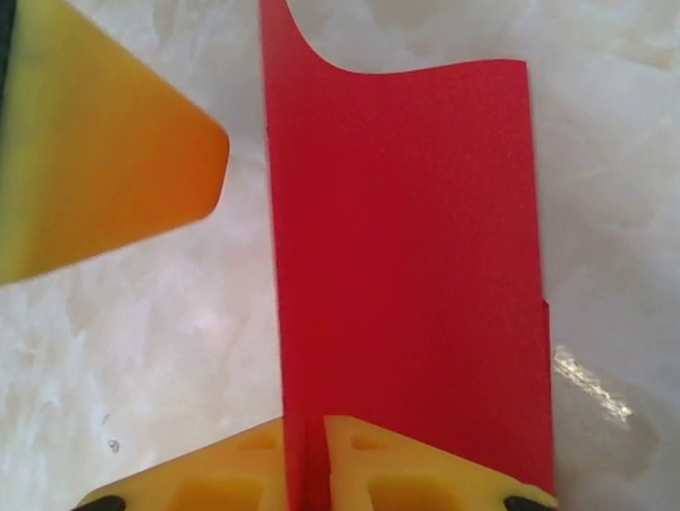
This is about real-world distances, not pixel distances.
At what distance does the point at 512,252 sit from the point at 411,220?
0.079 ft

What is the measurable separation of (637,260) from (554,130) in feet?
0.11

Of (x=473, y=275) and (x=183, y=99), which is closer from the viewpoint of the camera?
(x=183, y=99)

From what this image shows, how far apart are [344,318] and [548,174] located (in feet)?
0.18

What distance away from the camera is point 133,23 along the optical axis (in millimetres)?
227

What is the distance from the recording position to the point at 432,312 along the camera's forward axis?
119 mm

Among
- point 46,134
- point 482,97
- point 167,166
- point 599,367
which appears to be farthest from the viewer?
point 482,97

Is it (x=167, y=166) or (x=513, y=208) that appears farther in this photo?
(x=513, y=208)

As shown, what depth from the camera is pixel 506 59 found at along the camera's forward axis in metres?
0.13

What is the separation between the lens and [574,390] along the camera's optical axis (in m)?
0.10

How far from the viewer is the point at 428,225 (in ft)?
0.41

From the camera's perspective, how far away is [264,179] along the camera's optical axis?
0.16m

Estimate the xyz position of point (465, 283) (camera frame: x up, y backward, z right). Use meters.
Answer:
(-0.006, -0.118, 0.027)

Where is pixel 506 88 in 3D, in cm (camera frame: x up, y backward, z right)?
(4.0, -12.6, 4.0)

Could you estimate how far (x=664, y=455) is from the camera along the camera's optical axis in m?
0.10

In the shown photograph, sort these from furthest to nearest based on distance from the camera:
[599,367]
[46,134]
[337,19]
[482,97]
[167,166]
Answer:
[337,19] > [482,97] > [599,367] > [167,166] > [46,134]

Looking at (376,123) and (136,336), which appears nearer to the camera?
(376,123)

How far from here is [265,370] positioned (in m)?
0.14

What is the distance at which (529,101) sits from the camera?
12.4 cm

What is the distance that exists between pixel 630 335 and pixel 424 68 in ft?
0.26

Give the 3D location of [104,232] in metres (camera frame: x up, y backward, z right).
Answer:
(0.003, -0.072, -0.033)

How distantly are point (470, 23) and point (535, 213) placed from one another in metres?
0.06

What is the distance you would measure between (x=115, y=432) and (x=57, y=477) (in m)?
0.03
